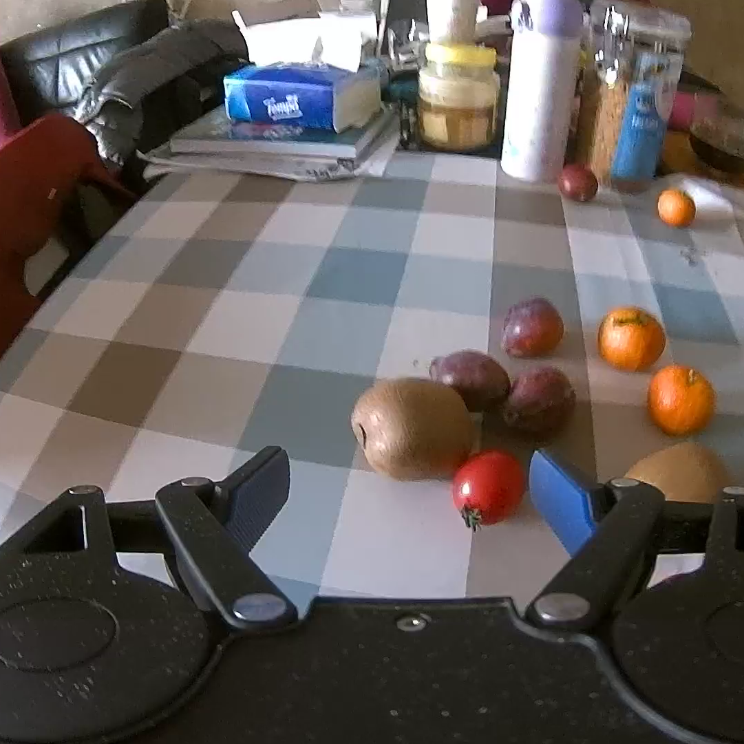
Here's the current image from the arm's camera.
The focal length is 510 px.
From this camera angle, which side of the white bottle located at (548, 22) should you search to find the brown kiwi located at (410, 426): left or right?
left
Scanning the photo from top to bottom, which of the yellow-lidded jar or the brown kiwi would you reach last?
the brown kiwi
Suppose someone insists the yellow-lidded jar is not farther from the camera than the brown kiwi. Are they wrong or right?
wrong
Placing cropped thumbnails of the white bottle located at (548, 22) and the brown kiwi side by side in their original left-to-right order, which would be at the right end, the brown kiwi or the white bottle located at (548, 22)?
the white bottle
